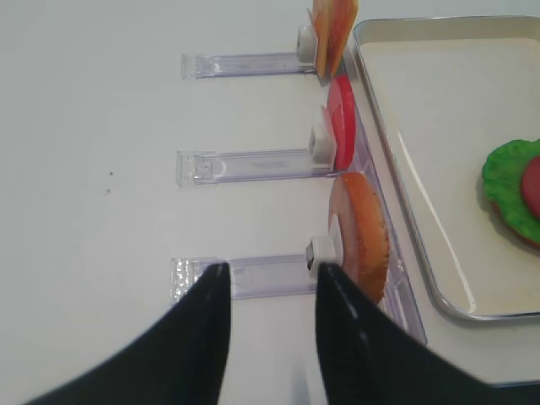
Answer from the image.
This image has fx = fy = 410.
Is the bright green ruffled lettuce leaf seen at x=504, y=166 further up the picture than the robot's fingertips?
Yes.
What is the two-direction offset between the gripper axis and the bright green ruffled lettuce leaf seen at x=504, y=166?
Shift 0.21 m to the right and 0.05 m down.
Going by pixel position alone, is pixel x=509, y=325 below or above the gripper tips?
In the image, pixel x=509, y=325 is below the gripper tips.
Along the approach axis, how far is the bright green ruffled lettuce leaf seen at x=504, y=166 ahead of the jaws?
That'd be 0.24 m.
